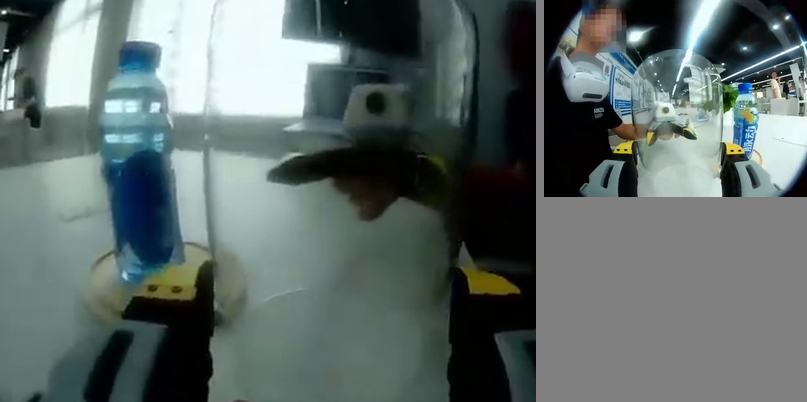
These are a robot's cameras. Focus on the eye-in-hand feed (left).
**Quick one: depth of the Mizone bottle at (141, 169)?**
7.8 inches

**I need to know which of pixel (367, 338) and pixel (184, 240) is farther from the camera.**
Pixel (184, 240)

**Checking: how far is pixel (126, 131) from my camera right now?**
7.2 inches

